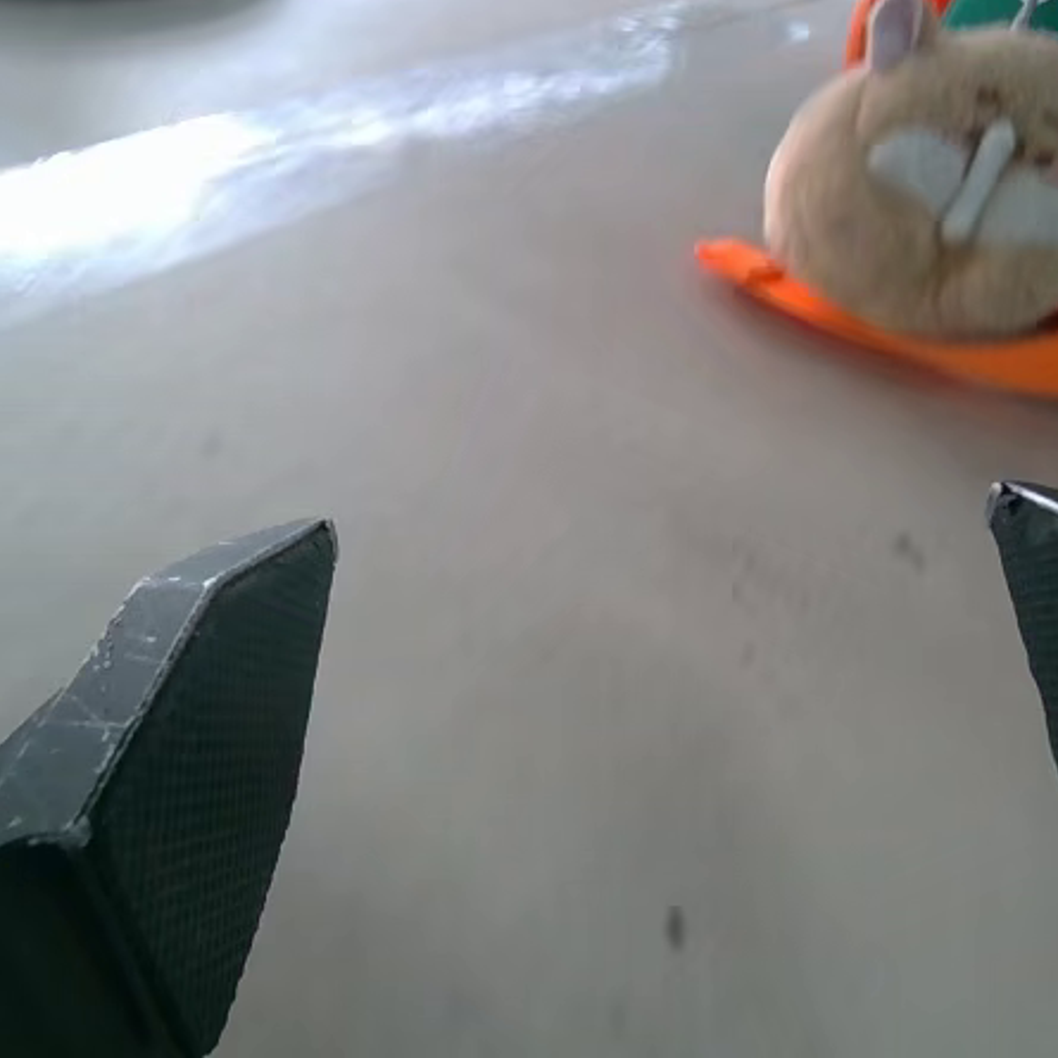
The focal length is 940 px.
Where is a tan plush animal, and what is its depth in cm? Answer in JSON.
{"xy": [937, 191], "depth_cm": 21.2}
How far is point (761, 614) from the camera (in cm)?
17.5
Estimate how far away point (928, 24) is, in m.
0.207
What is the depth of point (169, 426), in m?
0.180
